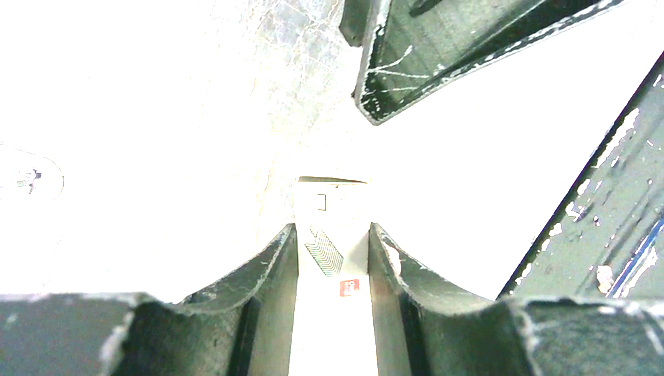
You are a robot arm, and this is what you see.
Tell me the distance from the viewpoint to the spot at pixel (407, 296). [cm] about 7.2 cm
